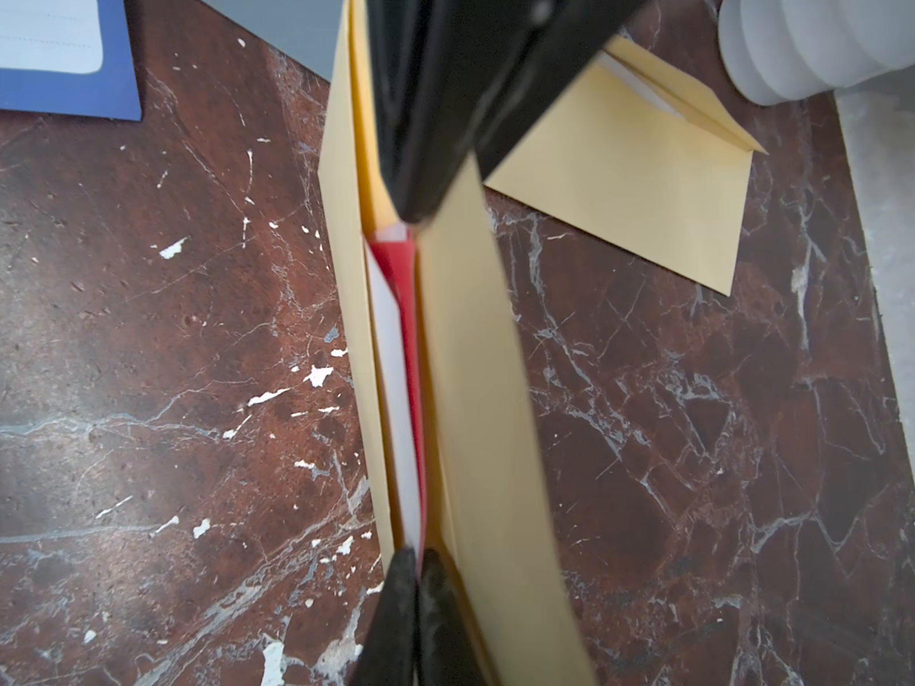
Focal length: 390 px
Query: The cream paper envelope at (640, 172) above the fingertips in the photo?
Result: yes
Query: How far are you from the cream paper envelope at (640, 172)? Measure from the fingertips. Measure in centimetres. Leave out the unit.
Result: 27.3
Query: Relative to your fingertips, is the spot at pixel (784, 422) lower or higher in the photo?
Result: higher
